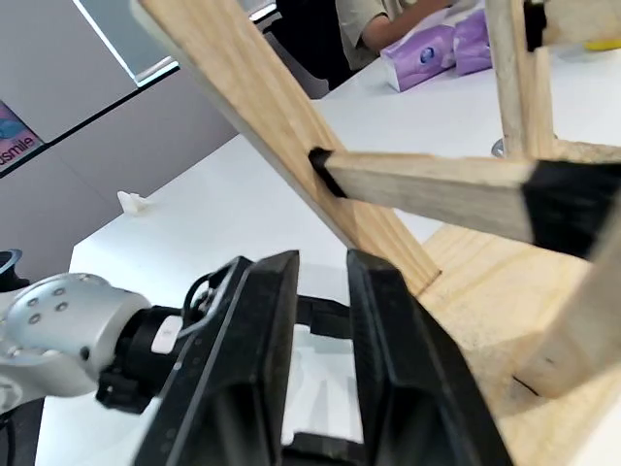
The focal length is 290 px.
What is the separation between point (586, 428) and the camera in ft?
0.465

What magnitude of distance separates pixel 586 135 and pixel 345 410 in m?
0.337

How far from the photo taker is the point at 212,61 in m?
0.111

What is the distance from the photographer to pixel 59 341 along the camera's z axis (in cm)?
15.2

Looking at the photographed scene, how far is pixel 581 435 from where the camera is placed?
141mm

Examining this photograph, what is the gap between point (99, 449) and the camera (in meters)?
0.264

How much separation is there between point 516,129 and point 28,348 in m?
0.293

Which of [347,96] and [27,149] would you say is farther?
[27,149]

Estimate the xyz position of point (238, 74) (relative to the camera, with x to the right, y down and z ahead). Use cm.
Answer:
(-3.0, -6.9, 11.6)

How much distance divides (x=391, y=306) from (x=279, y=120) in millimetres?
98

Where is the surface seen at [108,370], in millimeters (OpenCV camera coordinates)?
(-115, 68, 164)

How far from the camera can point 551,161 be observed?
68 millimetres

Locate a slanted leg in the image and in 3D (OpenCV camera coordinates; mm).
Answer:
(281,125), at (-14, -53, 129)

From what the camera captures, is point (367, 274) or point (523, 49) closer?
point (367, 274)

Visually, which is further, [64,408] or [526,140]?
[64,408]

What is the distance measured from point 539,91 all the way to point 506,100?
15 millimetres

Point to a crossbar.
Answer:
(426, 183)

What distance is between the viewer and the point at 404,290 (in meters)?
0.069

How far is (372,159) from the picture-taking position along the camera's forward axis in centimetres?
11.1
